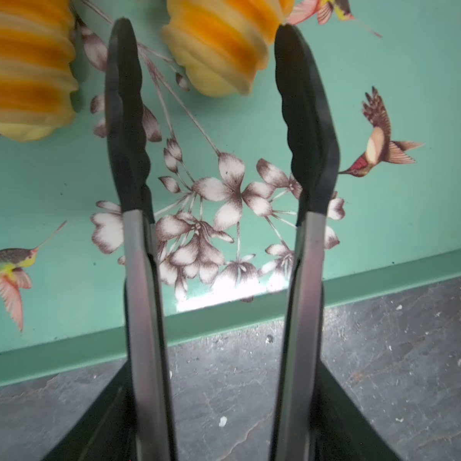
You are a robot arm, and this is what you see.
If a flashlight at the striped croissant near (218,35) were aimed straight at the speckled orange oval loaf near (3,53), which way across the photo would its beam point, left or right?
Left
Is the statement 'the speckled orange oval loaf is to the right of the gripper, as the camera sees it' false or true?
False
